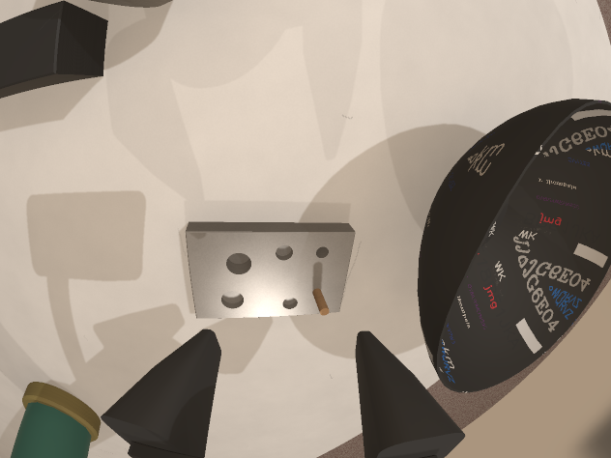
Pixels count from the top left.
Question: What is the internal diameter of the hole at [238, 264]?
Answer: Around 13 mm.

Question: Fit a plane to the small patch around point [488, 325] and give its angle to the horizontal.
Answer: Around 59°.

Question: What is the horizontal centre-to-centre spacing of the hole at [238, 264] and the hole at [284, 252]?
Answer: Around 24 mm.

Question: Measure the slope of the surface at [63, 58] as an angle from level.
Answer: Around 90°.

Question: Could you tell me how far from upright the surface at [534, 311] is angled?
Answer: Around 24°.

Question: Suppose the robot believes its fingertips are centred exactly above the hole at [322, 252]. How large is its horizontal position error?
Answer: Around 32 mm.

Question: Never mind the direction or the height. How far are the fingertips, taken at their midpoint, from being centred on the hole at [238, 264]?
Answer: Around 22 mm.

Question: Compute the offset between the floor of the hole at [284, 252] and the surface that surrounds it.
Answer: Around 5 mm.

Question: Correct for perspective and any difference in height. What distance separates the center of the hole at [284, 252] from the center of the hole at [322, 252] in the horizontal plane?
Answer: Around 20 mm.

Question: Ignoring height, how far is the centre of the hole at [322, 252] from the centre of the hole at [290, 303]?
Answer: Around 37 mm.

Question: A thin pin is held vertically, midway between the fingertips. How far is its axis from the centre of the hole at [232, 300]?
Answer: Around 25 mm.

